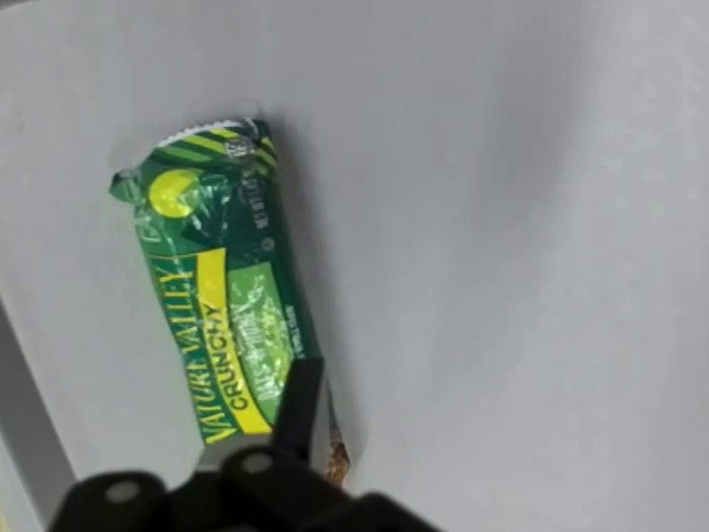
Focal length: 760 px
The scene depth at the spot at column 264, row 76 is 223 millimeters.
The scene depth at the spot at column 310, row 249 is 240 millimeters.
The spot at column 391, row 197 is at a depth of 234 millimeters.
The spot at column 334, row 35 is at a depth of 219 millimeters.
Seen from the camera, the spot at column 441, row 229 lies at a depth of 237 millimeters.
In this image, the depth of the spot at column 479, row 528 is roughly 273 millimeters.
Along the camera's viewing axis, the spot at column 142, row 26 is 219 millimeters out.
